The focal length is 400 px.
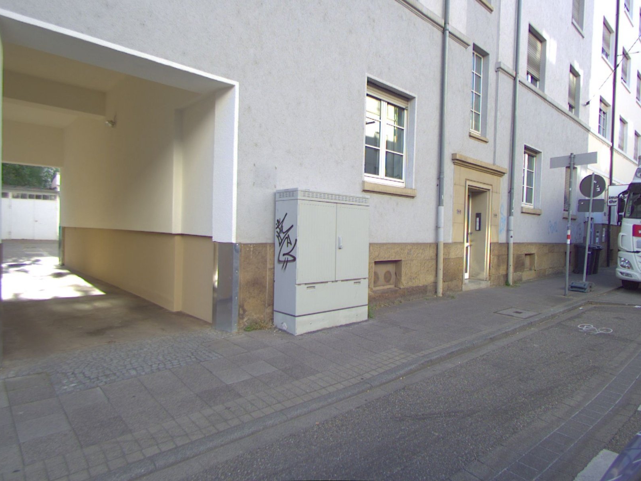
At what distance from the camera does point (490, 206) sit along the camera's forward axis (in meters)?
9.89

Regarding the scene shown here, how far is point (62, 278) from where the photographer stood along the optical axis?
9.52m

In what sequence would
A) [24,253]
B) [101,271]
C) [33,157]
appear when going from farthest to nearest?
[24,253], [33,157], [101,271]

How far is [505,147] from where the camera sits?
1031 cm

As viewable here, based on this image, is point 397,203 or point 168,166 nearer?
point 168,166

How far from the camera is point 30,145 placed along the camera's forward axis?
12066 millimetres

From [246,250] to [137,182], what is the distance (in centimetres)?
355

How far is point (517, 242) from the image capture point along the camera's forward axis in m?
11.0

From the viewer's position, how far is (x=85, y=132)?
10433mm

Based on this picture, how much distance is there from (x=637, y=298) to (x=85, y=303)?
11632 mm

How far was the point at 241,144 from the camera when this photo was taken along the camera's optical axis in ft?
16.8

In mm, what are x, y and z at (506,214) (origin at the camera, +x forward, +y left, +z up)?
(10545, -5015, 670)

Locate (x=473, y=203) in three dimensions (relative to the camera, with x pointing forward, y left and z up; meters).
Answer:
(10.19, -3.98, 0.91)

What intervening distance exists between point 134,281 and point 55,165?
24.8 feet

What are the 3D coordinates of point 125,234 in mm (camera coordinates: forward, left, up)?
(8306, 4020, 114)

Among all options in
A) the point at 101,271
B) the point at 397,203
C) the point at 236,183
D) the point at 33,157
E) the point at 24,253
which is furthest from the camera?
the point at 24,253

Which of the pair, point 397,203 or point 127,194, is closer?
point 397,203

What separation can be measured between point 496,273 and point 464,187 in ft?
8.72

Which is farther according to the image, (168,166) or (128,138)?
(128,138)

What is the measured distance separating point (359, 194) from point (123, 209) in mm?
5098

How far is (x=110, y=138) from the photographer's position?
8.78m

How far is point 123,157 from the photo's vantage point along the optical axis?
8090 millimetres

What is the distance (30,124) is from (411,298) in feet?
39.8
